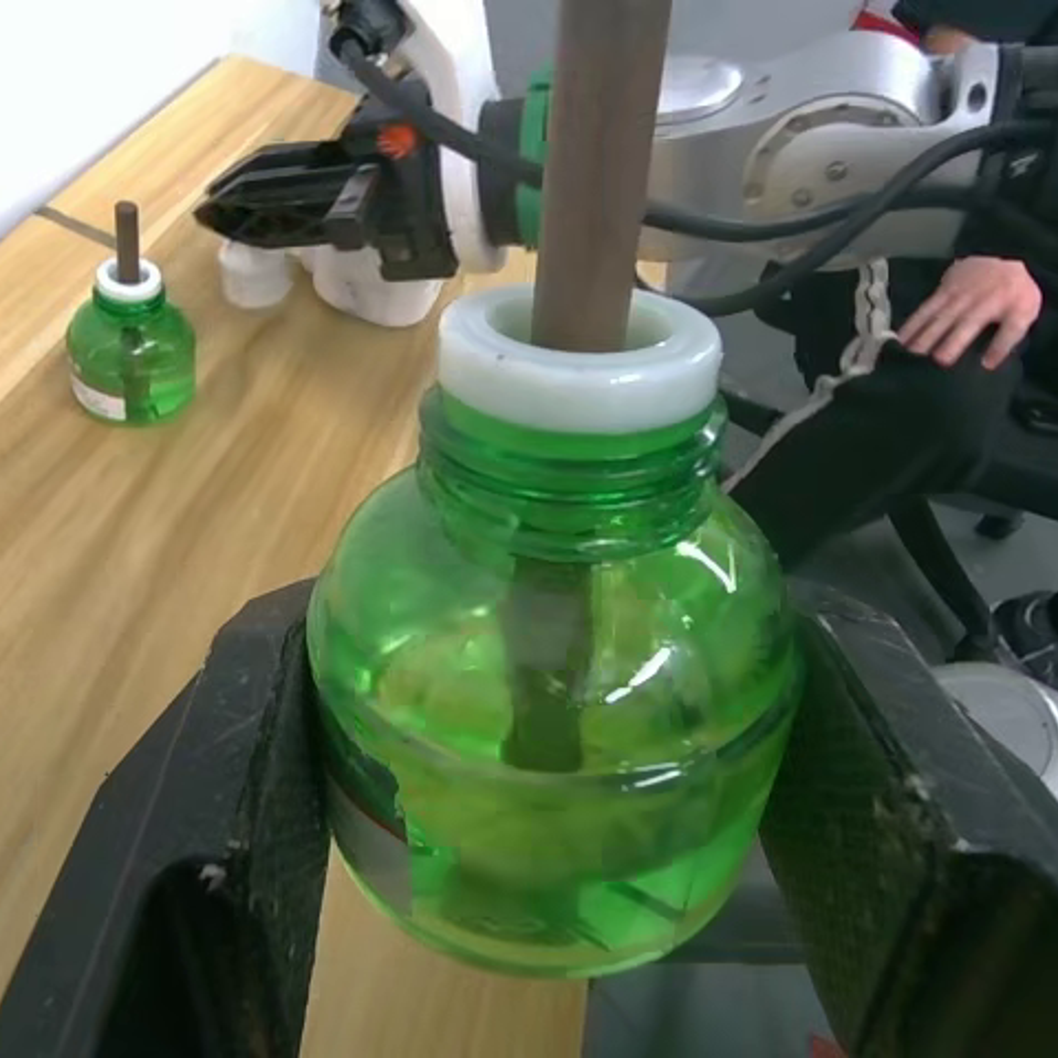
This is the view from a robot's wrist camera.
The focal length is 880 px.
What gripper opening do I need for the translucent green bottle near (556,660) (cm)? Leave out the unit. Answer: 4.1
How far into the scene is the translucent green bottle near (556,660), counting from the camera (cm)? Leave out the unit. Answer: 6.8
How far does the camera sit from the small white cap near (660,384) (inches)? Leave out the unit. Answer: 2.4
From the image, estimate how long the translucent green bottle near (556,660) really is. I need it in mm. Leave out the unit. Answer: 60
